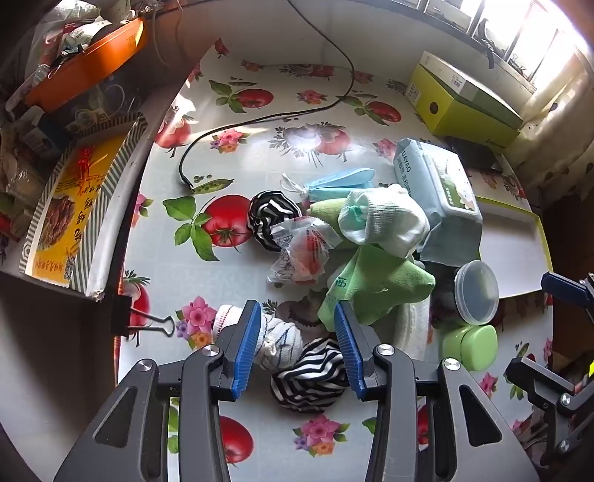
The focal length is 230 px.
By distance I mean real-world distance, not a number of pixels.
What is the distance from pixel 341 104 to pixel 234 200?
276 mm

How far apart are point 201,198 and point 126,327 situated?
18.7 cm

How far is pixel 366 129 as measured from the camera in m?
0.329

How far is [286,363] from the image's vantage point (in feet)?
0.592

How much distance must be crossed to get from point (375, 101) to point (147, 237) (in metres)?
0.467

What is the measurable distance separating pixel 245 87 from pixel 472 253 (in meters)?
0.465

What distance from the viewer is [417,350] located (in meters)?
0.194

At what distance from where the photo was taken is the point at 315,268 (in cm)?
20.5

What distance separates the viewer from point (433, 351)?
0.215 m

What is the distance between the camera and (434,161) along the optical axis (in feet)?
0.756

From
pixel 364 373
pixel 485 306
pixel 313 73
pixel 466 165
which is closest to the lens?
pixel 364 373

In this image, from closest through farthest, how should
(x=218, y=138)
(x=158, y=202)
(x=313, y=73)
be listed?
(x=158, y=202)
(x=218, y=138)
(x=313, y=73)

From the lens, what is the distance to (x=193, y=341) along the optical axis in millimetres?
208

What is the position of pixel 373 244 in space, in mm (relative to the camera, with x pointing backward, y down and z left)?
(-187, -3, -67)

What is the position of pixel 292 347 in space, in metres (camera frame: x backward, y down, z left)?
(-0.180, 0.083, 0.003)

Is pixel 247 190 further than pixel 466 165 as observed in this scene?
No

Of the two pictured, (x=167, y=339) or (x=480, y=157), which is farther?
(x=480, y=157)

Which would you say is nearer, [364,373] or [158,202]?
[364,373]

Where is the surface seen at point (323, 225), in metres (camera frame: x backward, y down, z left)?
(-0.203, -0.021, -0.025)

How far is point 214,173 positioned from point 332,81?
33.6 cm

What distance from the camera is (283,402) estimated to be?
0.181 metres

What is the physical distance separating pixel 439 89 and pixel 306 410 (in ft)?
1.752

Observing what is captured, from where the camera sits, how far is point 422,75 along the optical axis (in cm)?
31.0
